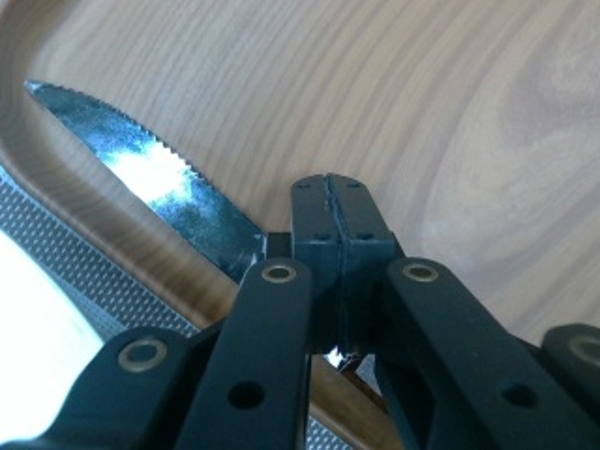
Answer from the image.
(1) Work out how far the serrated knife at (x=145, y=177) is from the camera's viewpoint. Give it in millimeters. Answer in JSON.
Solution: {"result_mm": 107}
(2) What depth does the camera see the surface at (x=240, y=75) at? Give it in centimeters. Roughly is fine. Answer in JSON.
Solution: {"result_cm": 11}
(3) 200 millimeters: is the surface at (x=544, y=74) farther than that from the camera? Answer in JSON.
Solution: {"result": false}
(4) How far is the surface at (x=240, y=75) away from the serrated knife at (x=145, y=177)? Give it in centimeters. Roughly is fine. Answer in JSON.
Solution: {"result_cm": 4}
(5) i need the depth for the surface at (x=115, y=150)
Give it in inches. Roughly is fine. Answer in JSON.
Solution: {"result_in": 4}
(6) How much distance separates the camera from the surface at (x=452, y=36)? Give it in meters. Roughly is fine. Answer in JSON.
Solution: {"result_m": 0.11}
